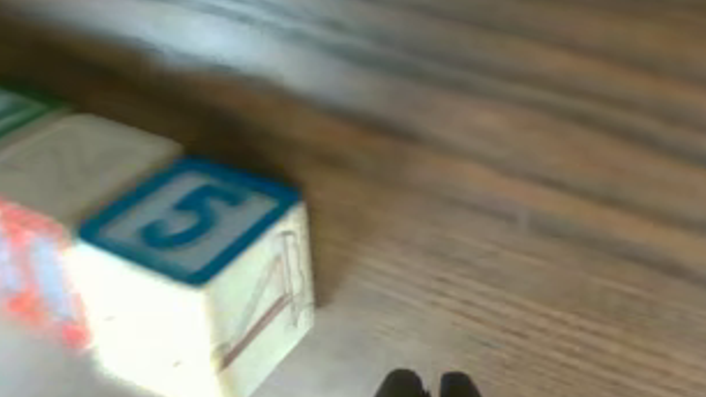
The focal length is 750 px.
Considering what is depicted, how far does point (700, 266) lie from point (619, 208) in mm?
14

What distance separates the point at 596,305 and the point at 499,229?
2.0 centimetres

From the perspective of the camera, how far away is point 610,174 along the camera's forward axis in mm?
106

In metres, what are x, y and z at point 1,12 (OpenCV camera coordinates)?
(-0.074, -0.040, 0.164)

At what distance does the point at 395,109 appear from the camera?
12.1 cm

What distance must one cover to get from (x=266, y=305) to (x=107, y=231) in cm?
3.1

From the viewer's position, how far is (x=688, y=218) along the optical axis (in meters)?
0.103

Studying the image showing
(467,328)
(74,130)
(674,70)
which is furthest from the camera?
(74,130)

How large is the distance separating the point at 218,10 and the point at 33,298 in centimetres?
6.1

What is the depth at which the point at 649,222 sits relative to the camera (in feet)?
0.350

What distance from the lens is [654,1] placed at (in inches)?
3.55

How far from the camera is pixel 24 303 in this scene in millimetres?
144

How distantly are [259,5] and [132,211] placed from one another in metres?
0.044

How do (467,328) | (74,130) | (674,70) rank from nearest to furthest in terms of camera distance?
(674,70)
(467,328)
(74,130)

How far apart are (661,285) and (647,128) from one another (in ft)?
0.086

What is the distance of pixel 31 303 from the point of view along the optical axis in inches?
5.62

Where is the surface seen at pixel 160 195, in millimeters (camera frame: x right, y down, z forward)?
(-35, -1, 143)

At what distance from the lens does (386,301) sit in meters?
0.145

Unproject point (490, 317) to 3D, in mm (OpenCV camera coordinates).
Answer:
(25, 21, 133)

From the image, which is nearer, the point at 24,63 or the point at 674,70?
the point at 674,70

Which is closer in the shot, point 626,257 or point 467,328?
point 626,257

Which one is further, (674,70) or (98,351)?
(98,351)

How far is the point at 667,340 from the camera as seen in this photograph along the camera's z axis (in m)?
0.116
